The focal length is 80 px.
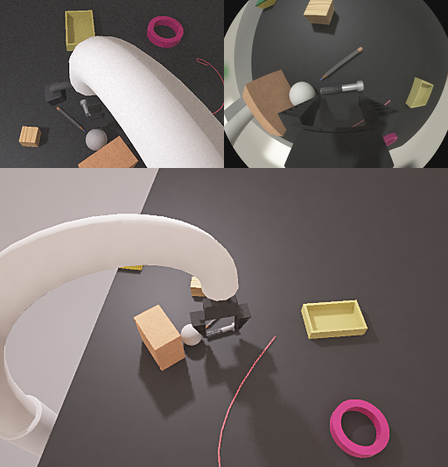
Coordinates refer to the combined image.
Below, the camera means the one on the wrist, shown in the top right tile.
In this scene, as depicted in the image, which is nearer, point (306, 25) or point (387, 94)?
point (306, 25)

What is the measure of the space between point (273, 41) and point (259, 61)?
82mm

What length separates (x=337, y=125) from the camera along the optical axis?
0.605 ft

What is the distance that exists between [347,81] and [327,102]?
6.2cm

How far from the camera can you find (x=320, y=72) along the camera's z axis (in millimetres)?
134

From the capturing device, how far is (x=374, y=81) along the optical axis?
0.446ft

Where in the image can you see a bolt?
(344, 88)

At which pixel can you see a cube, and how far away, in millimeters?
(320, 11), 67 millimeters

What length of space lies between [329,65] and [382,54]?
10.2 cm

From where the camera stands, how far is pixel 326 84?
14.2cm

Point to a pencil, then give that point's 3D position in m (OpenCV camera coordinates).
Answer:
[342, 62], at (0.011, -0.035, 0.119)

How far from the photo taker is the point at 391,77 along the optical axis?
0.130 m

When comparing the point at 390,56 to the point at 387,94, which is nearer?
the point at 390,56

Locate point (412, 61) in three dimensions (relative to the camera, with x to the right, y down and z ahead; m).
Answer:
(0.189, -0.057, 0.110)

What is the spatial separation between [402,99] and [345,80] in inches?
6.85

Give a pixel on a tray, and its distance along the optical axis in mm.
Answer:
[416, 91], 117 mm

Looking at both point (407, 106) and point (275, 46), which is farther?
point (407, 106)

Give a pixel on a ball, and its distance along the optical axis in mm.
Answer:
(301, 92), 104 mm

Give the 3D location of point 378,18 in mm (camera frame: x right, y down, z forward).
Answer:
(83, -128, 88)

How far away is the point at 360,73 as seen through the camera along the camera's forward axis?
0.432ft

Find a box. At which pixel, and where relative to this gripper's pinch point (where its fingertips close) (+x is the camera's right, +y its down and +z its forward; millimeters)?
(269, 100), offset (-112, 0, -41)

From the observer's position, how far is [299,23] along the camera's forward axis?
0.328 ft

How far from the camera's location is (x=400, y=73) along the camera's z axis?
0.125 m
